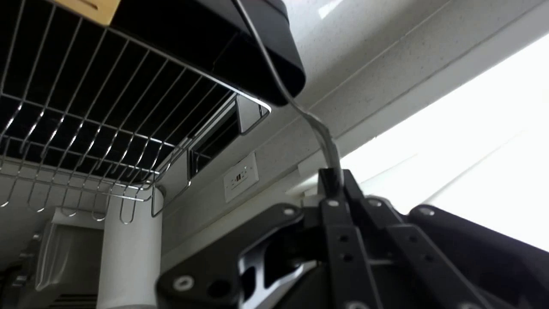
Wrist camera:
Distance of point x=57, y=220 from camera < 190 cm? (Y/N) Y.
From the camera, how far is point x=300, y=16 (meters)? Its depth is about 0.493 m.
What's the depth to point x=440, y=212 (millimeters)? It's 120 mm away.
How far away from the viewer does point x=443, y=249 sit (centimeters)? Around 11.1 cm.
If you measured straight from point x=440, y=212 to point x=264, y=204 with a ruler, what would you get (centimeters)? ~60.9 cm
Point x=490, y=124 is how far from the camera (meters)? 0.489 m.
